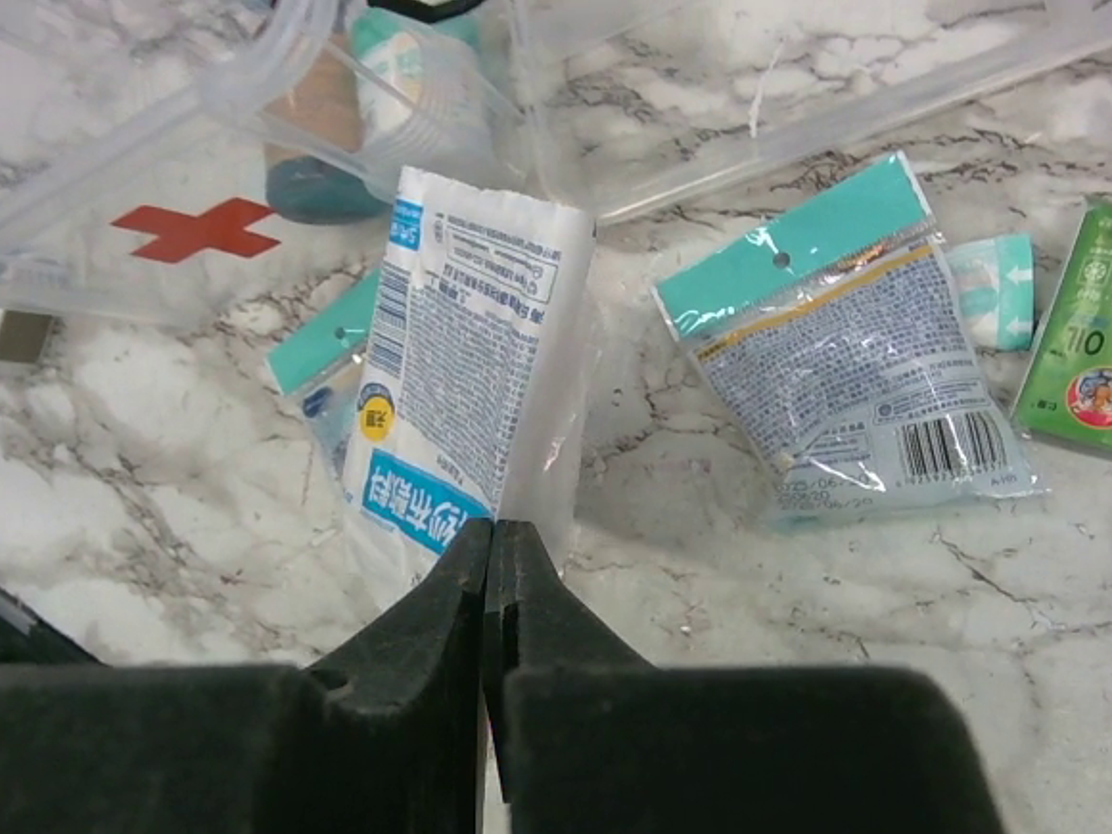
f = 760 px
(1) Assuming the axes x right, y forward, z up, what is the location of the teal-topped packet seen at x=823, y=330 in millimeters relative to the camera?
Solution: (82, 211, 31)
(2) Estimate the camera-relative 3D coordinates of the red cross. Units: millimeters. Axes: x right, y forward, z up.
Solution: (-120, 261, 72)
